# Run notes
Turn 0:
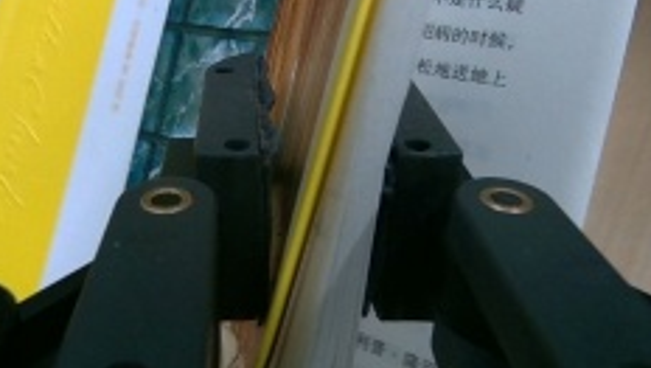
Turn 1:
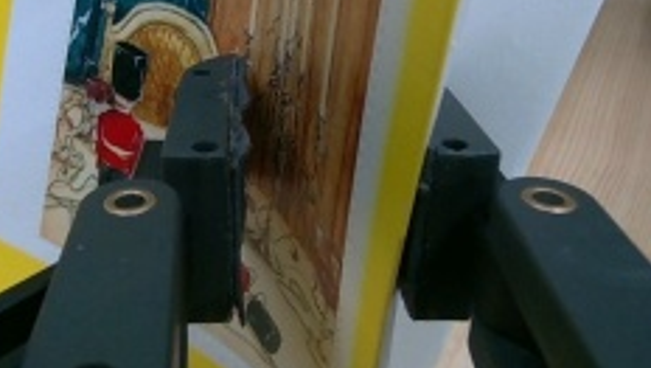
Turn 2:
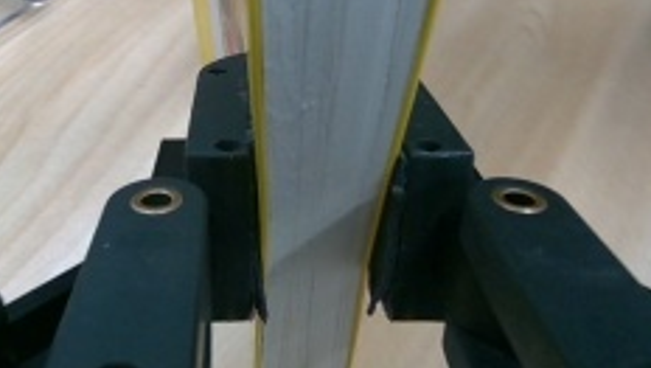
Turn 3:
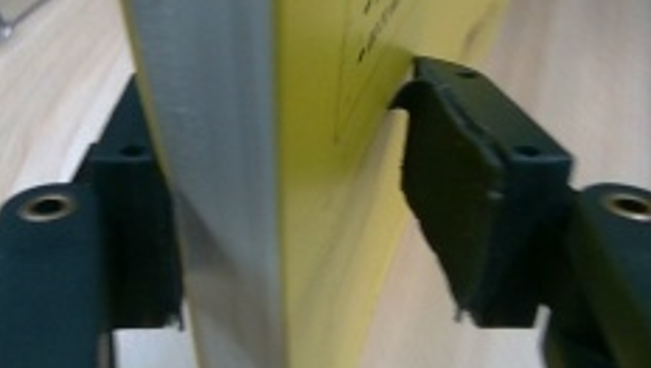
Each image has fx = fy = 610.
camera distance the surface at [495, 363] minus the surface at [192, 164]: 10.5 cm
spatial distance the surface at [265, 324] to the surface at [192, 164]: 2.7 cm
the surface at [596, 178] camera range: 21.8 cm
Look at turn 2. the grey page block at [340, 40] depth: 6.6 cm
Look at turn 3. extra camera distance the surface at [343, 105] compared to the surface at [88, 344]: 2.7 cm
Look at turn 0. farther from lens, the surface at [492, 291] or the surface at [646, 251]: The surface at [646, 251]
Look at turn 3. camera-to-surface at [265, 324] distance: 8.6 cm
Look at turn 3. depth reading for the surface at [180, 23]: 5.9 cm
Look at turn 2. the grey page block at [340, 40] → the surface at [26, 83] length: 21.8 cm
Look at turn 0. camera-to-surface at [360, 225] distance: 8.5 cm
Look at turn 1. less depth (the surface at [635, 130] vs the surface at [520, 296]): The surface at [520, 296]
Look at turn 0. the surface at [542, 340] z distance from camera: 5.9 cm
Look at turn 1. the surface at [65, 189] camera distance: 14.3 cm
